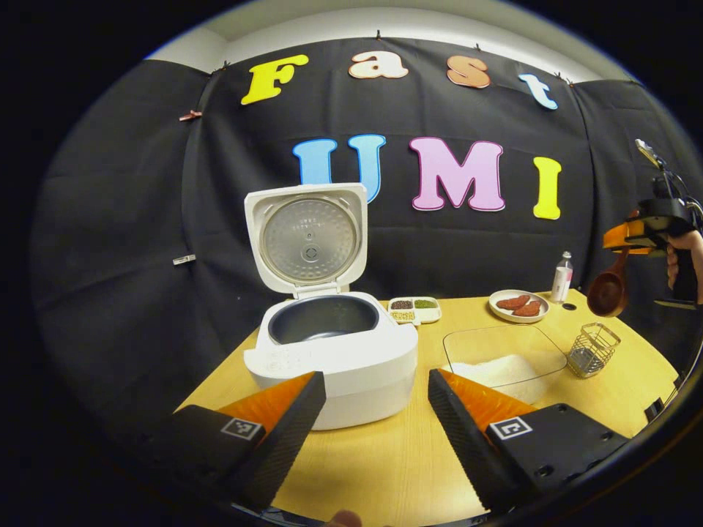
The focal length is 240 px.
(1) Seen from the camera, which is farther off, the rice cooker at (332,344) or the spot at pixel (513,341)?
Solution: The spot at pixel (513,341) is the farther one.
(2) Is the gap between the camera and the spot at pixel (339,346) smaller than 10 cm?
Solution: No.
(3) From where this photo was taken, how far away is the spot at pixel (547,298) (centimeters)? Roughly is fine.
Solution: Looks like 62 cm.
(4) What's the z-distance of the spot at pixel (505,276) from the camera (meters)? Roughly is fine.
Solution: Its depth is about 0.76 m.
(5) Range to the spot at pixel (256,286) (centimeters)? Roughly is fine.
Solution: I'd estimate 90 cm.
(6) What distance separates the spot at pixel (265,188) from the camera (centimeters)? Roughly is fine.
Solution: Roughly 81 cm from the viewpoint.
